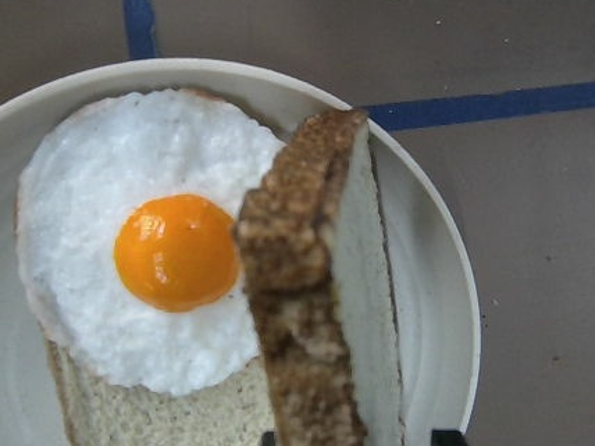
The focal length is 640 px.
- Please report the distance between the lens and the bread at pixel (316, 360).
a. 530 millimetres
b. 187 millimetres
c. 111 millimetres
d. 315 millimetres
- c
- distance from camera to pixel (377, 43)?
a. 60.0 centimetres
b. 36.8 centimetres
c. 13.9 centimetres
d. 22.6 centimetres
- d
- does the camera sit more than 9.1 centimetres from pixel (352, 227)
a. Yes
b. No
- a
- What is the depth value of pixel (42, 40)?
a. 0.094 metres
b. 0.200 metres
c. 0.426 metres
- b
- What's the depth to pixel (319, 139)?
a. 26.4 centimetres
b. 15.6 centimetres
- b
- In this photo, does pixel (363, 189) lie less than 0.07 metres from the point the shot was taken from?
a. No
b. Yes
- a
